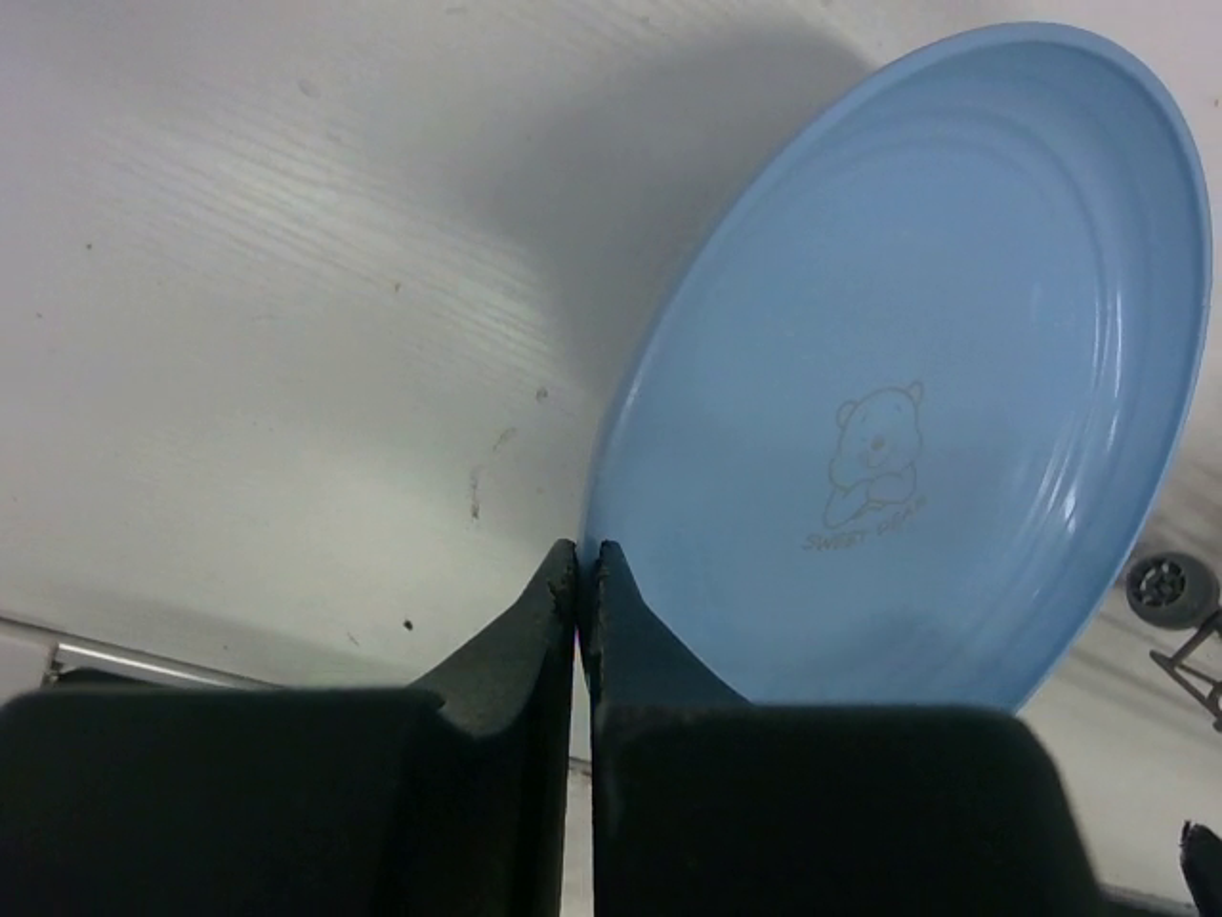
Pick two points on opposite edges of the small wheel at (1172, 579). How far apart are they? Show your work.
Actual size ≈ 3.4 cm
Edge pixels: (1172, 553), (1172, 629)
Apparent size = 629 - 553 = 76 px
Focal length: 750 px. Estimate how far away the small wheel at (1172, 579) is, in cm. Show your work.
Distance from the camera = focal length × actual size / apparent size = 750 × 3.4 / 76 = 33.6 cm
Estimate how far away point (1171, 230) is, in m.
0.180
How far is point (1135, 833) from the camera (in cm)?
48.6
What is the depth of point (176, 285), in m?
0.229
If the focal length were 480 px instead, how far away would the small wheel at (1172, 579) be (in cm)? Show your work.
Distance from the camera = focal length × actual size / apparent size = 480 × 3.4 / 76 = 21.5 cm
